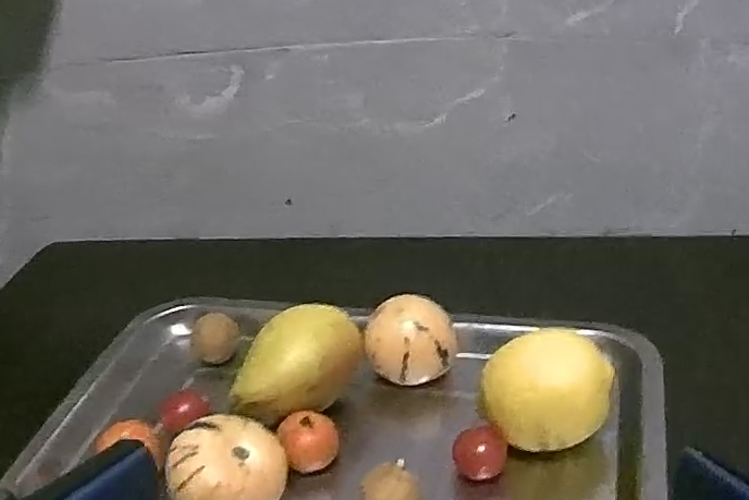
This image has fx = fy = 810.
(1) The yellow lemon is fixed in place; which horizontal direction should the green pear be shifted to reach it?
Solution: right
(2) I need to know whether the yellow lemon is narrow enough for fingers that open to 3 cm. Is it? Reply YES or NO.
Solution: NO
